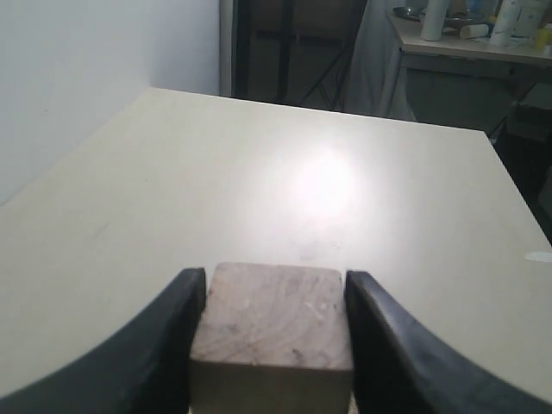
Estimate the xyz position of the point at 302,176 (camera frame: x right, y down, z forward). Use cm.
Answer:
(4.3, -1.7, 64.5)

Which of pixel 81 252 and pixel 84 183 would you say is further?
pixel 84 183

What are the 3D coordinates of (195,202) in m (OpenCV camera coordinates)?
(-0.105, 0.020, 0.565)

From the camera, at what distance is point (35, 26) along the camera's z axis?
542 mm

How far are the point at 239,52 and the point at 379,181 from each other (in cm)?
142.6

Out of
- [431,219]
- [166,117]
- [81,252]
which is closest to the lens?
[81,252]

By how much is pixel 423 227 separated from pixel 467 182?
0.17m

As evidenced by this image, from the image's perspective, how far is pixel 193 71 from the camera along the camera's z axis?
1.19m

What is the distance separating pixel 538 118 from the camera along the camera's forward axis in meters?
2.22

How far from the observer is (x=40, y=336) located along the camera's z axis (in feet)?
1.23

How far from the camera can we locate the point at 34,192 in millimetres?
551

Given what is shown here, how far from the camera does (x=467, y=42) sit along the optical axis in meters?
1.58

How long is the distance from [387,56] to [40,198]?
1960 mm

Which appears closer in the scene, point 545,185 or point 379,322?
point 379,322

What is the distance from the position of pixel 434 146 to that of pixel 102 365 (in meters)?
0.78

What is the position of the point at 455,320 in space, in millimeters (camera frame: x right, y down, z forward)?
(184, 134, 433)

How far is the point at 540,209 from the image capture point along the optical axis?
6.697 ft

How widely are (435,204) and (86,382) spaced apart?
60.5 cm

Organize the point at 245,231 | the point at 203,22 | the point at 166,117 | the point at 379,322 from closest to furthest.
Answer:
1. the point at 379,322
2. the point at 245,231
3. the point at 166,117
4. the point at 203,22

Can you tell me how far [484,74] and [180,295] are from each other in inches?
69.70

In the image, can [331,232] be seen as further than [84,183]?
No

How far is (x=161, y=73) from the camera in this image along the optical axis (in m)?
0.96

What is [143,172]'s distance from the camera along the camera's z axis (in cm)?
61.5
